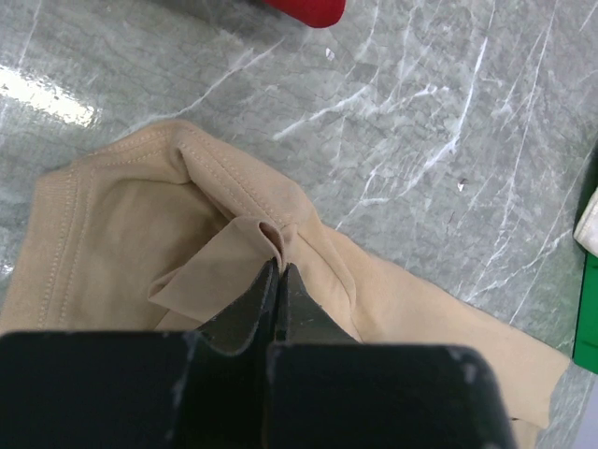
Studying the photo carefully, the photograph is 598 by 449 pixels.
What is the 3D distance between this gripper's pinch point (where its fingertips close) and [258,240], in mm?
29

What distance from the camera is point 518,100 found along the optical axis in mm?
356

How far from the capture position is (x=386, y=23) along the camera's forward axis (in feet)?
0.818

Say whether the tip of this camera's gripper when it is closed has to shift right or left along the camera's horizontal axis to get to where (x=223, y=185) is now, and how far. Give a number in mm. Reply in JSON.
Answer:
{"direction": "left", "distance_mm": 30}

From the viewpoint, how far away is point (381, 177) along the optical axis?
273 mm

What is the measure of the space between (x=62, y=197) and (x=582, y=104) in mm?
540

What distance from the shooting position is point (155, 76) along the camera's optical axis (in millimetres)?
177

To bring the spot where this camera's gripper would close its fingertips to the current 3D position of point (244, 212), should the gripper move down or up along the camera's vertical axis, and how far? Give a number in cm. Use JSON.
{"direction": "up", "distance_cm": 2.5}

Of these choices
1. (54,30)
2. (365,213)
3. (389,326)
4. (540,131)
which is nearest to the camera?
(54,30)

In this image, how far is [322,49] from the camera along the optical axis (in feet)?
0.741

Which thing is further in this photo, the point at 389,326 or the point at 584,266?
the point at 584,266

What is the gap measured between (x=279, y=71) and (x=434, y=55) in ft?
0.460

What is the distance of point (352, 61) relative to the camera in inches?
9.44

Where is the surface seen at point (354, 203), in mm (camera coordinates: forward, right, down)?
(263, 41, -17)

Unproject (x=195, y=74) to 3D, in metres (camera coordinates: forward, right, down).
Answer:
(0.187, -0.052, -0.078)

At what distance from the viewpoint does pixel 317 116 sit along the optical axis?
0.233 meters

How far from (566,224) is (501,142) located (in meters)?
0.209

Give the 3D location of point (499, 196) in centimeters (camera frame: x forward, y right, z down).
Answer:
(36.9, 20.5, -3.0)

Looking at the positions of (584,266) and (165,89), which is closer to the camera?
(165,89)

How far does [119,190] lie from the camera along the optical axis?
17.6cm

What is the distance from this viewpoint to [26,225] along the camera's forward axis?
0.160 m

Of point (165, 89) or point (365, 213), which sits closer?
point (165, 89)

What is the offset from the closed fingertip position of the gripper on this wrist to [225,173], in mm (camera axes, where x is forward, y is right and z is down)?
(29, -29, -44)

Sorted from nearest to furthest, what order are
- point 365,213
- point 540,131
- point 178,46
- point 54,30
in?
point 54,30 < point 178,46 < point 365,213 < point 540,131

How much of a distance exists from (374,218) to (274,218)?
113 millimetres

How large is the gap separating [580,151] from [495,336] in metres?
0.262

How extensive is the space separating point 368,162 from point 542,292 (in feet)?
1.183
